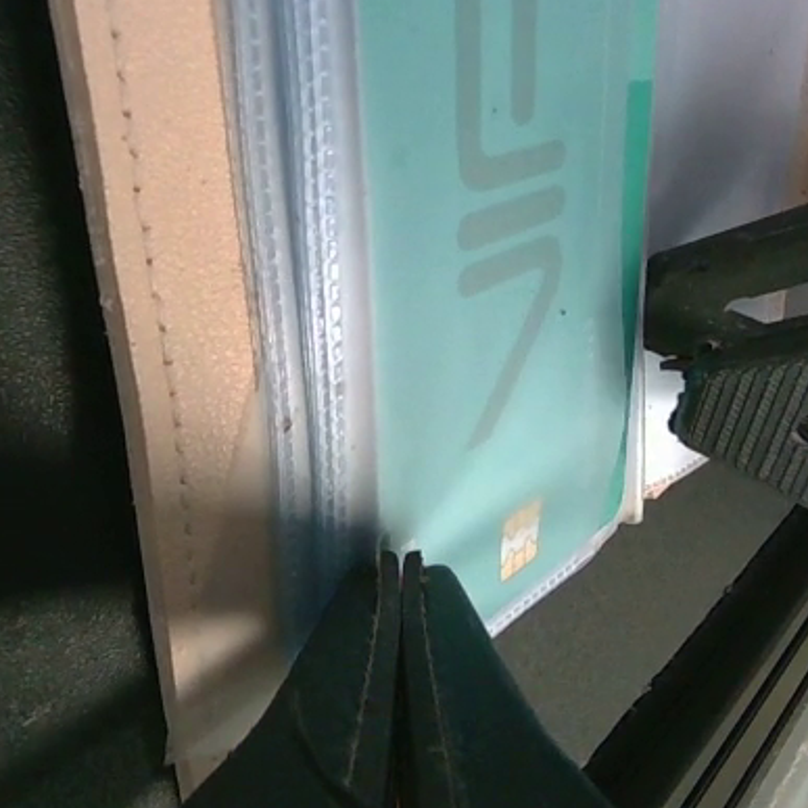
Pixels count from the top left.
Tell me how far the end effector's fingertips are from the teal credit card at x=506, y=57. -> 6.3 cm.
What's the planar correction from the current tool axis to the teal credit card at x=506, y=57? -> Right by 1.1 cm, then up by 5.9 cm.
